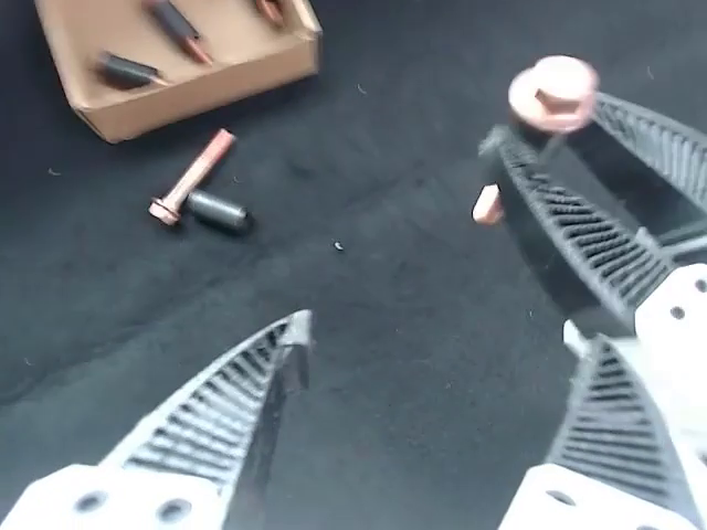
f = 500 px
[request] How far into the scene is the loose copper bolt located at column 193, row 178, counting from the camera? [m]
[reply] 0.330
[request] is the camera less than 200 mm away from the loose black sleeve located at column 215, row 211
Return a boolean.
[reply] false
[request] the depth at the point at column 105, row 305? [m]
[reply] 0.312
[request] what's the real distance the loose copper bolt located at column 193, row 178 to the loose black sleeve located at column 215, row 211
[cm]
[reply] 2.7
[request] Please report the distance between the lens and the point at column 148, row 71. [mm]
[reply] 341
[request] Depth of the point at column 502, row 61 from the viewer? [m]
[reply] 0.365
